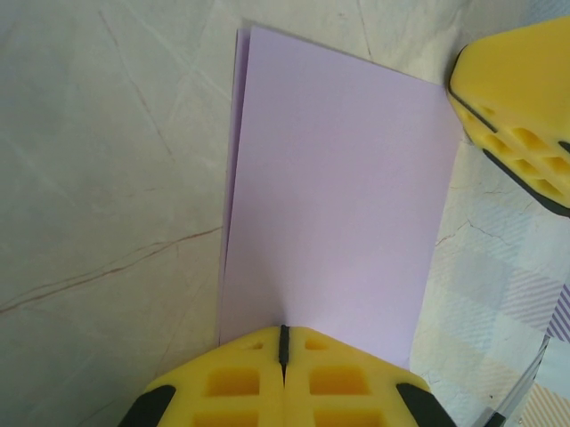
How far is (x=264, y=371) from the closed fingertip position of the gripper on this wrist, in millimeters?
26

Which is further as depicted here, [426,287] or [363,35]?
[426,287]

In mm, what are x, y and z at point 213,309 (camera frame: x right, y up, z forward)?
(-13, -18, 68)

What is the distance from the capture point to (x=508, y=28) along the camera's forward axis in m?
0.11

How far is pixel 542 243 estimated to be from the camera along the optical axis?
23.8 centimetres

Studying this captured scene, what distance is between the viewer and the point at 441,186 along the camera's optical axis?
0.371 feet

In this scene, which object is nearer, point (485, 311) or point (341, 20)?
point (341, 20)

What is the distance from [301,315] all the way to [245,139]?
0.05 meters

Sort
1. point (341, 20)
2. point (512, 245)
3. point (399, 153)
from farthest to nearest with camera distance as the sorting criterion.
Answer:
point (512, 245), point (399, 153), point (341, 20)

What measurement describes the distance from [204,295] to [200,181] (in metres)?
0.02

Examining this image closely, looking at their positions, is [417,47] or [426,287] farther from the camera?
[426,287]

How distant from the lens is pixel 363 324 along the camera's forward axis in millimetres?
109

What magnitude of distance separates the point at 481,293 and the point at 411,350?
66 mm

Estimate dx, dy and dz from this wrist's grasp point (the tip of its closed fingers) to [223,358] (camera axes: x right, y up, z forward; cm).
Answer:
(-1.3, 0.5, -2.0)

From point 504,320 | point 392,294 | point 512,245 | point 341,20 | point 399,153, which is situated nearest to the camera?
point 341,20

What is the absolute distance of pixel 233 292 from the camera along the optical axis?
70 millimetres

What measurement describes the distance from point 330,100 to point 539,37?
0.06 metres

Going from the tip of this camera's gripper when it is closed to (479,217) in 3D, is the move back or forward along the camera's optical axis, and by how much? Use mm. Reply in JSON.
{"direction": "forward", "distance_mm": 52}

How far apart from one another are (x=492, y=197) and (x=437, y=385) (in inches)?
4.08

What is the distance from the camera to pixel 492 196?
0.483ft

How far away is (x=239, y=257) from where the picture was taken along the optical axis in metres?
0.07

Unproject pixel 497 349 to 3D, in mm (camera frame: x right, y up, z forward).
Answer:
(158, -98, 252)

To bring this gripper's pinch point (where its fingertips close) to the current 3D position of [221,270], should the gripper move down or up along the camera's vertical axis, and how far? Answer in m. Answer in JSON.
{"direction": "up", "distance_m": 0.025}

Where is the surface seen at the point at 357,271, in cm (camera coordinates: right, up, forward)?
(2.1, -1.6, 9.7)

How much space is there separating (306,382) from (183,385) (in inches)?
0.89

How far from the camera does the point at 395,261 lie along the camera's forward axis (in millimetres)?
109

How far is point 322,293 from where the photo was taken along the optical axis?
0.293 feet
